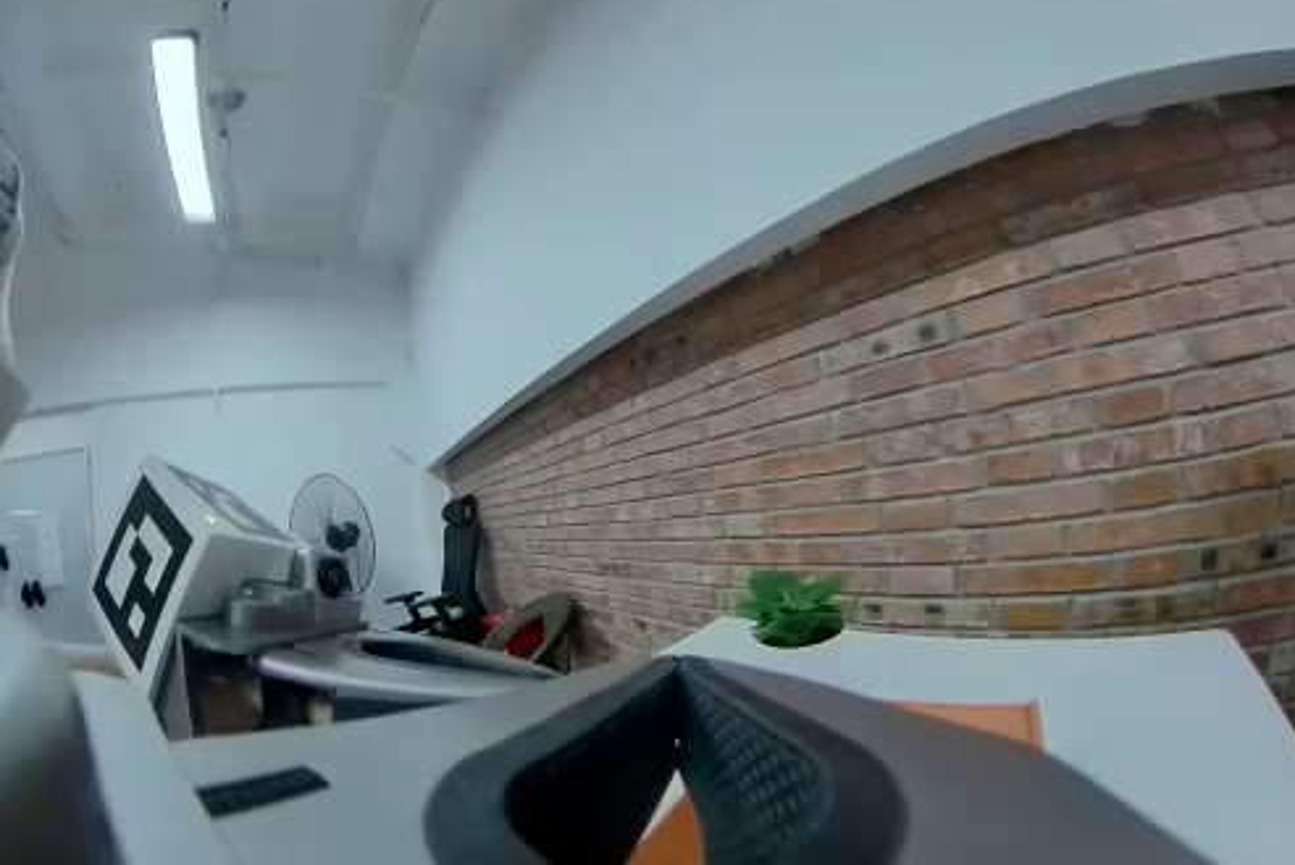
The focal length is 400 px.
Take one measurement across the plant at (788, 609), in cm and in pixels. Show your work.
True span ≈ 11.6 cm
Edge pixels: (736, 609), (839, 609)
Span in pixels = 839 - 736 = 103 px
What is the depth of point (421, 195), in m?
2.188
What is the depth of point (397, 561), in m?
2.621
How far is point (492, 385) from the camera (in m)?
1.550
